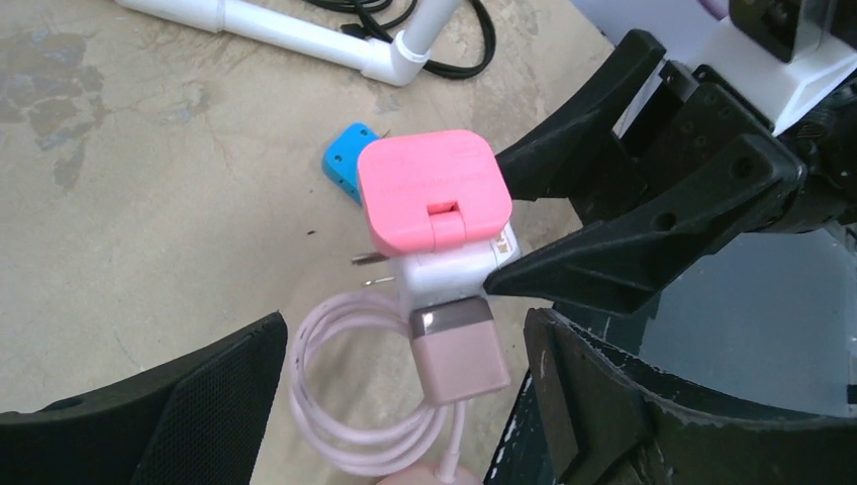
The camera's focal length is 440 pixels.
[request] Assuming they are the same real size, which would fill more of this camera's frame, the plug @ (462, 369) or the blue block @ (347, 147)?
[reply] the plug
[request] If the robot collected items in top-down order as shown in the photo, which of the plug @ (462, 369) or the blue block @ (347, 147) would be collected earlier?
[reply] the blue block
